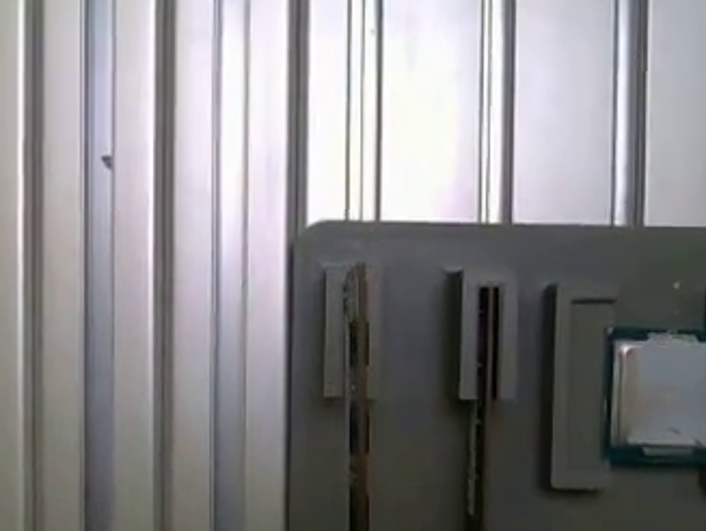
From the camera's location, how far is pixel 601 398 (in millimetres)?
239

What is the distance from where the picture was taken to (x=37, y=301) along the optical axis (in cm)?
25.1

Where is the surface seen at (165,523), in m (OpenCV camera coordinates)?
(-0.057, 0.078, 0.248)

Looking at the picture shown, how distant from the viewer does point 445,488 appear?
0.802ft

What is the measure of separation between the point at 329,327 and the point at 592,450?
81mm

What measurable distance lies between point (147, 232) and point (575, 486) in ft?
0.47

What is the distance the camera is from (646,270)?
250 millimetres

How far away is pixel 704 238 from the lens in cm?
25.4

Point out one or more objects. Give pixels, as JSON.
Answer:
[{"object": "ram", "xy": [357, 432]}]

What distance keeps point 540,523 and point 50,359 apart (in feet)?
0.50

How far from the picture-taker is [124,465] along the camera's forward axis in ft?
0.81

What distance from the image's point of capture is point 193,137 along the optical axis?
0.26 meters

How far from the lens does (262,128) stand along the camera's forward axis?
257 millimetres

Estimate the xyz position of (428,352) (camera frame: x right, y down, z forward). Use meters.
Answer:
(0.021, 0.025, 0.247)

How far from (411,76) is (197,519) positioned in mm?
146
